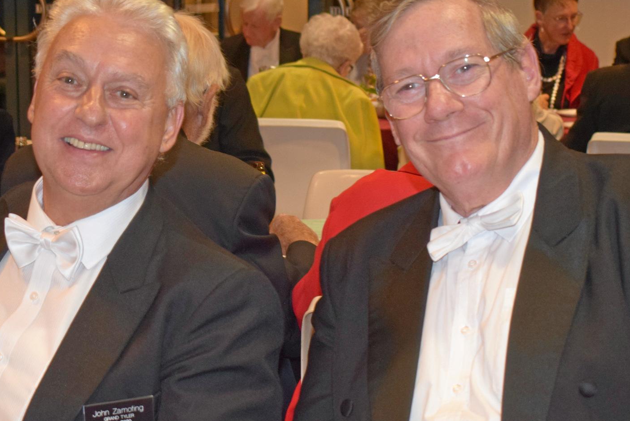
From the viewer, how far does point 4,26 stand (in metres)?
9.16

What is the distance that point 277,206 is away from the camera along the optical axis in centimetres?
532

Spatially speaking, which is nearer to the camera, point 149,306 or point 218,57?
point 149,306

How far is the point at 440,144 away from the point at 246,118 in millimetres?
2913

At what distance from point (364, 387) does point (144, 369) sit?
1.15 feet

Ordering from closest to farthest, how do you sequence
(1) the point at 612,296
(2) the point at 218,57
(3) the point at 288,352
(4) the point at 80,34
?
(1) the point at 612,296 → (4) the point at 80,34 → (3) the point at 288,352 → (2) the point at 218,57

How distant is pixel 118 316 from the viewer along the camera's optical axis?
169 cm

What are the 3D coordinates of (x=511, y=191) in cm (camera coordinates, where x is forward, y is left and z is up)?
(172, -32, 3)

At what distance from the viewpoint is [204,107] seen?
3336 millimetres

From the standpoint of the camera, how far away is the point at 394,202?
2230 mm

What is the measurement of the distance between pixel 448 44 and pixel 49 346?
0.82 metres

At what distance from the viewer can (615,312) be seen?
154cm

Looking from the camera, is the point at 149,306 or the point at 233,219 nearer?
the point at 149,306

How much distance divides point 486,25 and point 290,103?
155 inches

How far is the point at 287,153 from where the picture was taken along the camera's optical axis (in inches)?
199

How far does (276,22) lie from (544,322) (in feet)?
21.5

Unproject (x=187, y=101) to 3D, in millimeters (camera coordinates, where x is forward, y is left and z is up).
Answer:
(2014, 242, 206)

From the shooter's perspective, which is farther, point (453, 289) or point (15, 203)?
point (15, 203)

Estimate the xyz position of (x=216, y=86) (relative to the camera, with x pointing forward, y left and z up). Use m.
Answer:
(3.35, 0.31, 0.39)

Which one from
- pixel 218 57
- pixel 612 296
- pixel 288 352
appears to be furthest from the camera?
pixel 218 57

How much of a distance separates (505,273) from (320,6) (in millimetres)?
8098

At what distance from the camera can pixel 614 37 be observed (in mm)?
8899

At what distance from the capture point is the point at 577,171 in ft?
5.51
